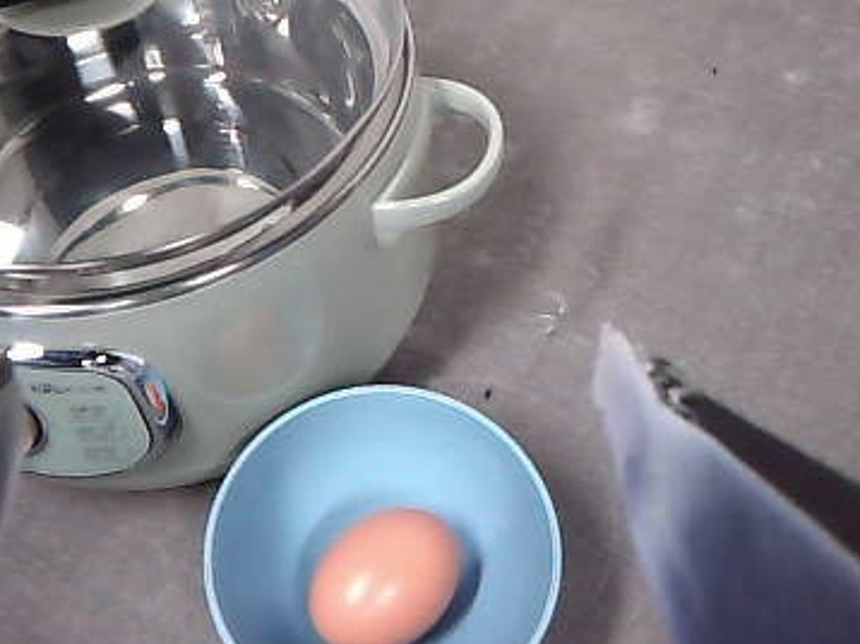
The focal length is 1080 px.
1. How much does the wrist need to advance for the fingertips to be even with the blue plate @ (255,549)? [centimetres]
About 20cm along the axis.
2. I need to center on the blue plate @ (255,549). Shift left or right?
For the blue plate @ (255,549), it's left.
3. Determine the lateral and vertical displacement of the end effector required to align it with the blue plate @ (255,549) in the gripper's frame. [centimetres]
It's 2cm left and 20cm down.
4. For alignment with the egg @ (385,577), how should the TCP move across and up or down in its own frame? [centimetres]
It's 2cm right and 19cm down.
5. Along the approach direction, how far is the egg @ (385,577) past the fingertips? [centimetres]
18cm in the pointing direction.
